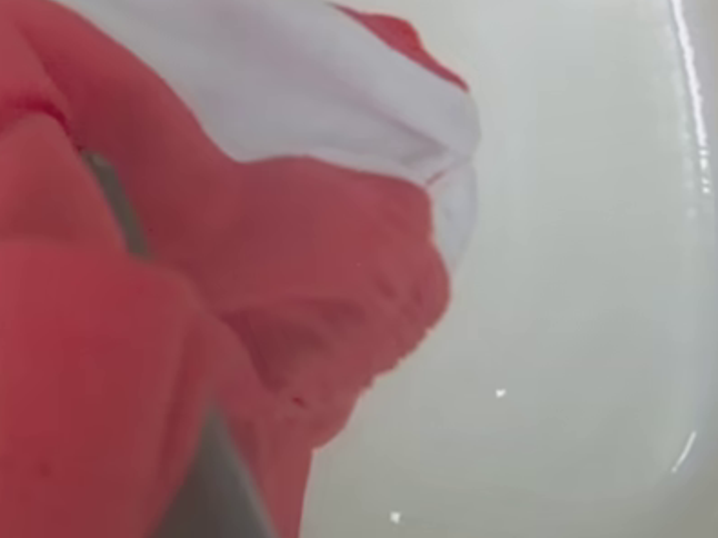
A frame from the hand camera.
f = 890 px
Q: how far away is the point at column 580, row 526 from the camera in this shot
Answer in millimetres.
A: Roughly 264 mm from the viewpoint.
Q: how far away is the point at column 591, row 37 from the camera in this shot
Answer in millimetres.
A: Roughly 246 mm from the viewpoint.
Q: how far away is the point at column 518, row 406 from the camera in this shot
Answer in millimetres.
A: Roughly 256 mm from the viewpoint.
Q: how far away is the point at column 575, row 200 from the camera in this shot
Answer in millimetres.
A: Roughly 251 mm from the viewpoint.
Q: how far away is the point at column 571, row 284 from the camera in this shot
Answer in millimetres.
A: Roughly 254 mm from the viewpoint.
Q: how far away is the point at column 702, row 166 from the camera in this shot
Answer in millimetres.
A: Roughly 254 mm from the viewpoint.
